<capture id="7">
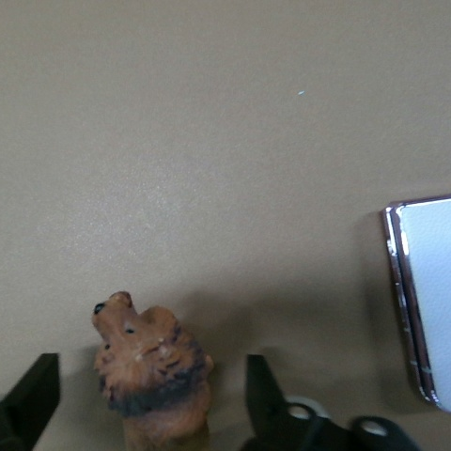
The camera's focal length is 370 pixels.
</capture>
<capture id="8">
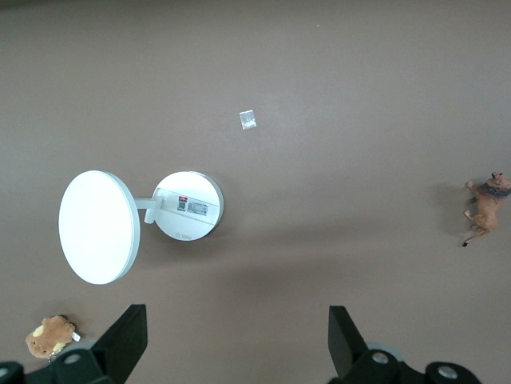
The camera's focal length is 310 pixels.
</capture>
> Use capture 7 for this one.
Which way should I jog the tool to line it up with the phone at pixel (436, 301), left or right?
Right
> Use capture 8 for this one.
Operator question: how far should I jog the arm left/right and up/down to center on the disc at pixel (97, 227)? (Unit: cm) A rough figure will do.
15cm left / 2cm up
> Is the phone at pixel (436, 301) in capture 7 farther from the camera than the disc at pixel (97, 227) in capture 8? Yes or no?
No
